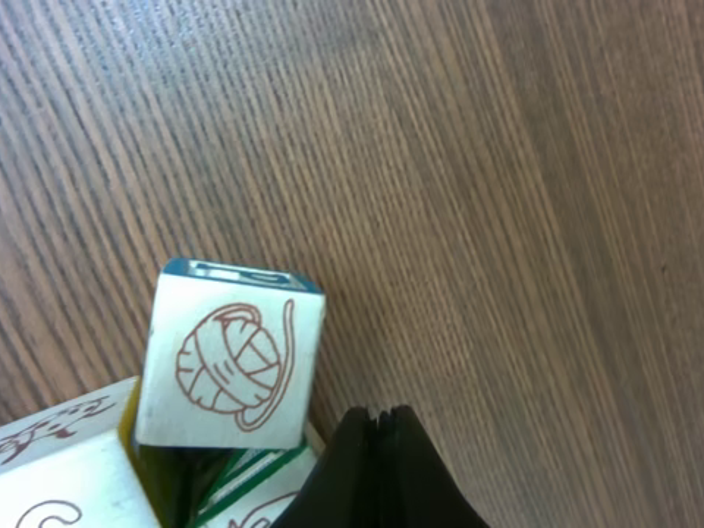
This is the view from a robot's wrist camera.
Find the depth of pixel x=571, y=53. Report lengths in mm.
130 millimetres.
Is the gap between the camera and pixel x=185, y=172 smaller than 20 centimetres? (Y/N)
Y.
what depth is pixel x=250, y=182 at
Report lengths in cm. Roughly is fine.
11 centimetres.
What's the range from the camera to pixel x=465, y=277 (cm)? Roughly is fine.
13 centimetres.
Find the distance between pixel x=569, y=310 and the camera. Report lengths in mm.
139 millimetres.
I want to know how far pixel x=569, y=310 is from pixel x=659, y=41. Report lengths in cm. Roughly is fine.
9 centimetres.
